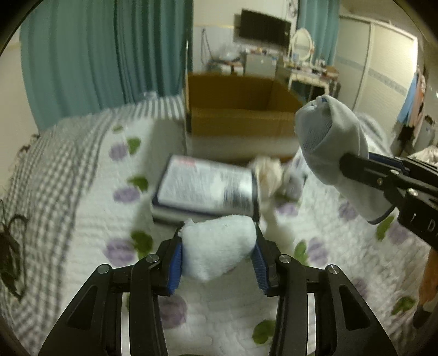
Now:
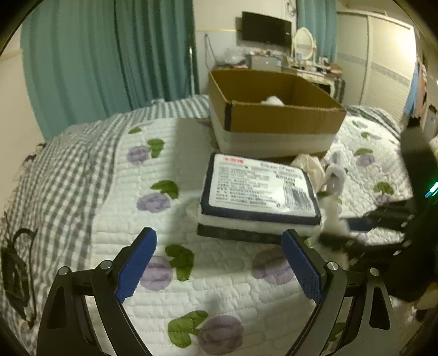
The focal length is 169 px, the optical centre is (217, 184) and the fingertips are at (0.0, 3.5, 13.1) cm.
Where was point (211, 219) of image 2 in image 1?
[160, 213]
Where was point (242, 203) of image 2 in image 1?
[185, 201]
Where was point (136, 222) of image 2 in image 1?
[110, 211]
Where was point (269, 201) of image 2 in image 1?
[208, 200]
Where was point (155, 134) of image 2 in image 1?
[135, 133]
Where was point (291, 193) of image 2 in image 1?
[232, 194]
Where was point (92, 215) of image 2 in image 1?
[76, 203]
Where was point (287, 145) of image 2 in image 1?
[249, 148]
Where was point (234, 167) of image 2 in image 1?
[185, 170]
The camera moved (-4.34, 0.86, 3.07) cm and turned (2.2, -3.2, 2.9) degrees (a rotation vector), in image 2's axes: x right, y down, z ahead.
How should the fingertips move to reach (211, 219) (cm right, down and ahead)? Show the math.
Match in image 1: (160, 213)
Lens distortion: too large to triangulate
Estimated depth ≈ 13.3 cm
Right of the camera = (x - centre x) × depth / focal length = (211 - 217) × 13.3 / 169 = -0.5 cm
Down from the camera = (y - centre y) × depth / focal length = (219 - 184) × 13.3 / 169 = 2.8 cm
From the fingertips = (right, down, depth) - fingertips = (-0.5, 2.8, 13.3) - (0.0, 3.5, 13.1) = (-0.5, -0.7, 0.2) cm
Would closing now pinch that exact spot? yes
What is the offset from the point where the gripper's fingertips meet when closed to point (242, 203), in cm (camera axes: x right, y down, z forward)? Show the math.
Match in image 1: (185, 201)
Lens distortion: small
Corrected for the turn = (185, 201) rotated by (-2.2, 3.2, -2.9) degrees = (196, 209)
Shift in x = 196 - 242 = -46 px
Pixels from centre = 196 - 217 = -21 px
Depth = (focal length × move right - pixels from centre × move ahead) / shift = (169 × (-4.34) - (-21) × 3.07) / (-46) = (-733.46 - (-64.47)) / (-46) = -668.99 / (-46) = 14.5 cm
Right of the camera = (x - centre x) × depth / focal length = (242 - 217) × 14.5 / 169 = 2.1 cm
Down from the camera = (y - centre y) × depth / focal length = (203 - 184) × 14.5 / 169 = 1.6 cm
From the fingertips = (right, down, depth) - fingertips = (2.1, 1.6, 14.5) - (0.0, 3.5, 13.1) = (2.1, -1.9, 1.4) cm
Would closing now pinch that exact spot? no
